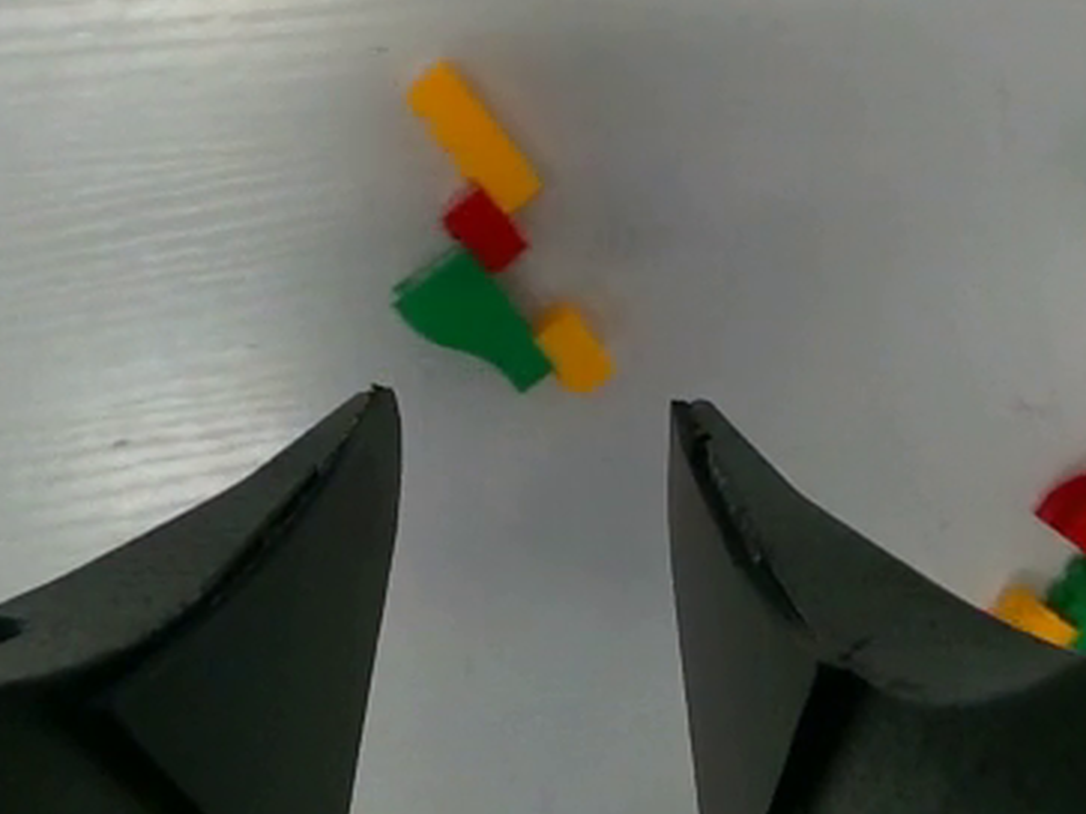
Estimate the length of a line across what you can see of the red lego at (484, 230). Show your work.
Physical size ≈ 1.7 cm
Edge pixels: (454, 200), (513, 259)
Size in pixels = √((513 − 454)² + (259 − 200)²) = 83 px
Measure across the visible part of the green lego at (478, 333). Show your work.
Physical size ≈ 3.3 cm
Edge pixels: (423, 271), (526, 388)
Size in pixels = √((526 − 423)² + (388 − 271)²) = 156 px
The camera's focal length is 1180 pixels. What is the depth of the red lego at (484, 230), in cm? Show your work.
Depth = focal length × physical size / size in pixels = 1180 × 1.7 / 83 = 24.2 cm
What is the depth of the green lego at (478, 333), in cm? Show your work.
Depth = focal length × physical size / size in pixels = 1180 × 3.3 / 156 = 25.0 cm
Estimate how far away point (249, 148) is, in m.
0.24
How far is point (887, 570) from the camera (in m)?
0.09
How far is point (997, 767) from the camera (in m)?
0.04
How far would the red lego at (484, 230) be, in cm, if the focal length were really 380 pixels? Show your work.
Depth = focal length × physical size / size in pixels = 380 × 1.7 / 83 = 7.8 cm
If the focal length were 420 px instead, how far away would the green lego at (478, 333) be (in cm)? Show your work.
Depth = focal length × physical size / size in pixels = 420 × 3.3 / 156 = 8.9 cm
